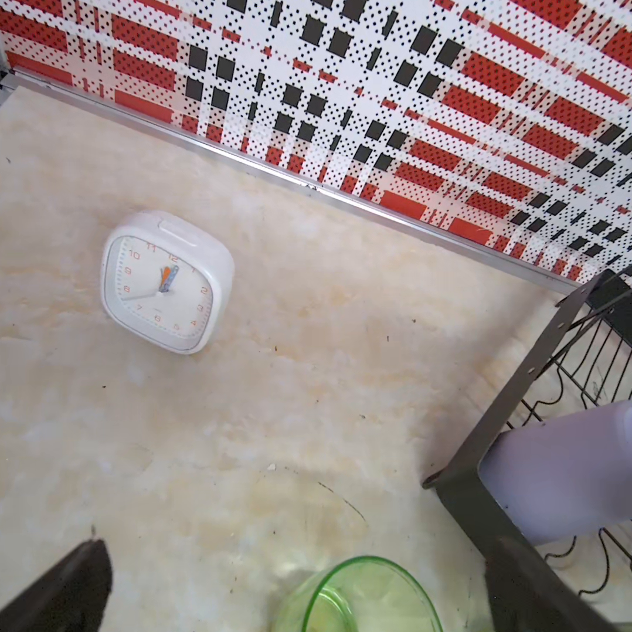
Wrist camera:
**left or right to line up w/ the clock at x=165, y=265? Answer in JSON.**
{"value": "left"}

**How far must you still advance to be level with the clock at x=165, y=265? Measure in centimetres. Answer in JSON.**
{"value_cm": 21.1}

